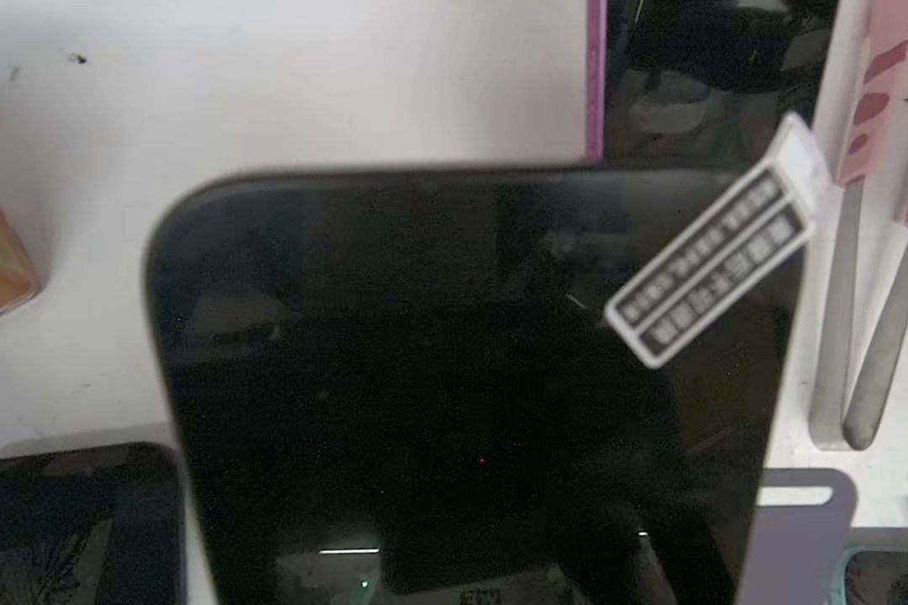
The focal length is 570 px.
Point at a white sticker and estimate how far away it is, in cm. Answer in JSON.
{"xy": [752, 228], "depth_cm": 6.3}
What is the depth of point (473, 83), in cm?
25.8
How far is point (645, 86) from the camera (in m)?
0.140
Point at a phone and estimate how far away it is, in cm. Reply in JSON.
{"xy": [707, 42], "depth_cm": 14.0}
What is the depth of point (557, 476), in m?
0.071
